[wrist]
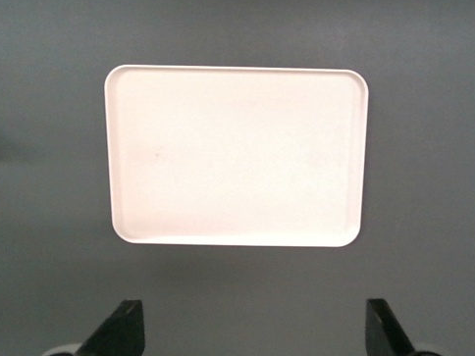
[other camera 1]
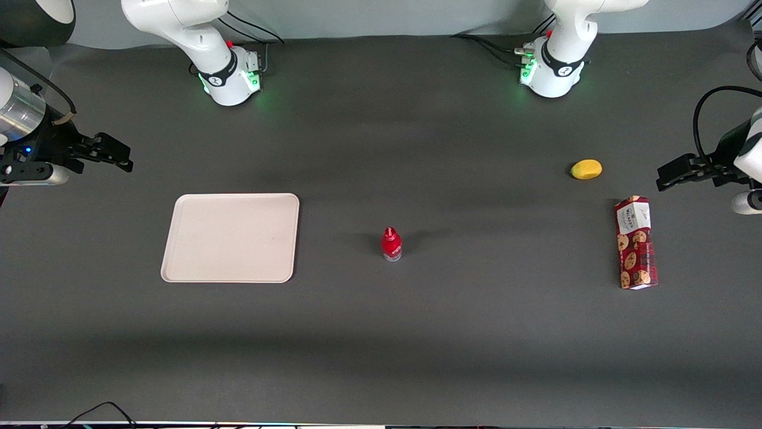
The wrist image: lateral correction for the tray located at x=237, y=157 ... left
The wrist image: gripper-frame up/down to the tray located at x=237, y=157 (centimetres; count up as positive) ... +3
